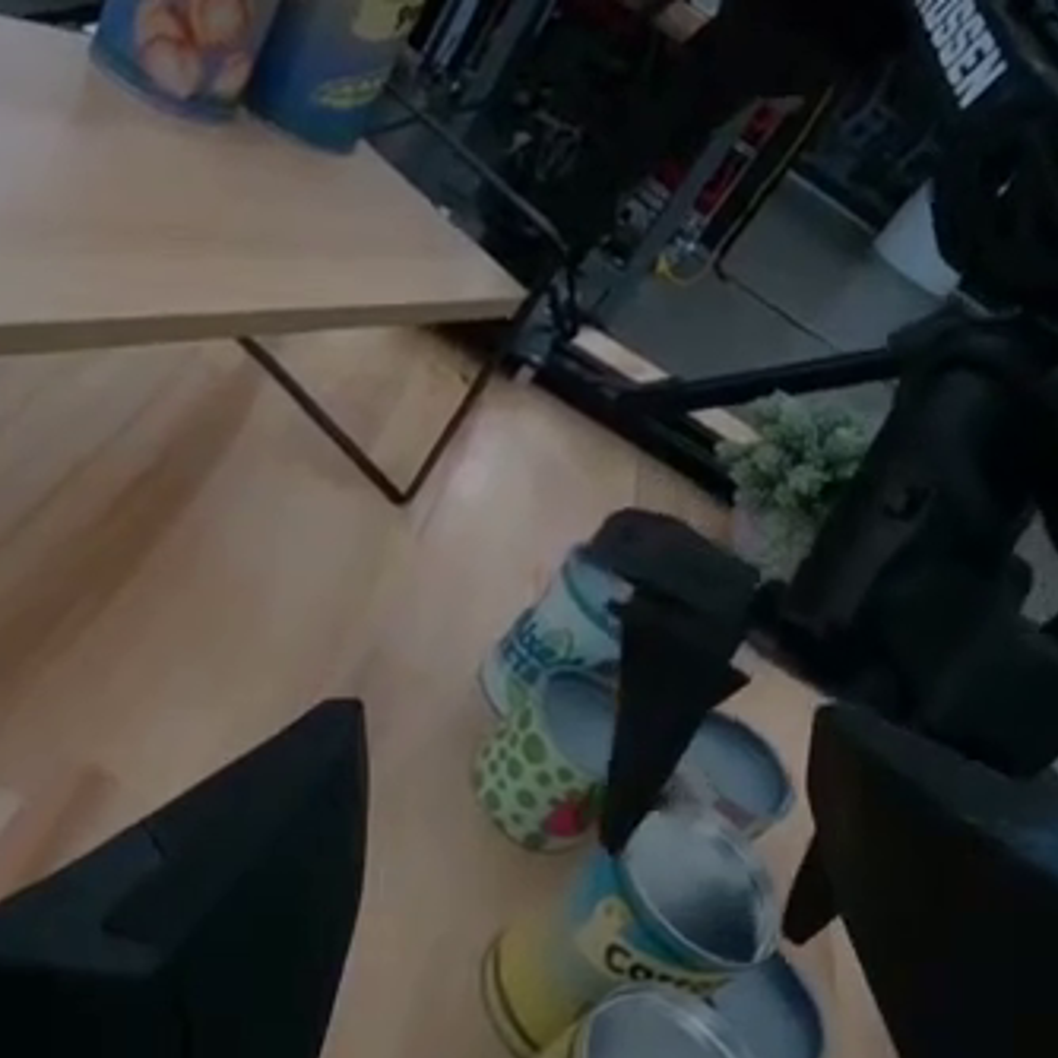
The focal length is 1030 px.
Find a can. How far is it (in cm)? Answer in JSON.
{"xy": [666, 917], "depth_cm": 33.7}
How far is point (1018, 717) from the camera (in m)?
0.279
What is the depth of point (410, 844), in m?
0.428
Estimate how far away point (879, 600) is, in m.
0.309
